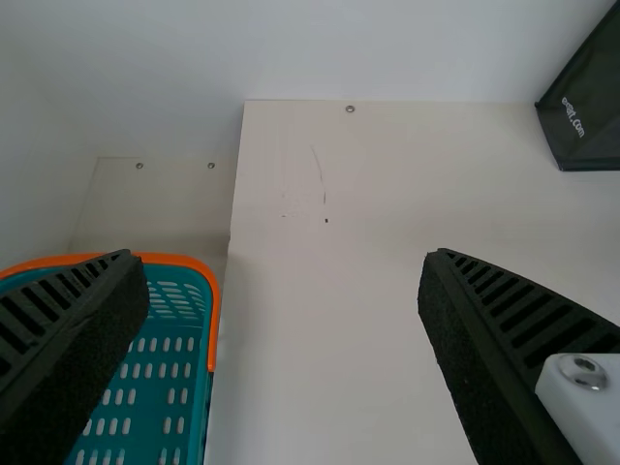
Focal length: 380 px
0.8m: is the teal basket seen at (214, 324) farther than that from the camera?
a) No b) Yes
a)

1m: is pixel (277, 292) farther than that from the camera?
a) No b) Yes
a)

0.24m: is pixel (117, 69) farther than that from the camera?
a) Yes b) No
a)

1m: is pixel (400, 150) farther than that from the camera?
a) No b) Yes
a)

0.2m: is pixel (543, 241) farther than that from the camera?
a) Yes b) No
a)

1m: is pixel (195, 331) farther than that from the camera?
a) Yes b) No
b)

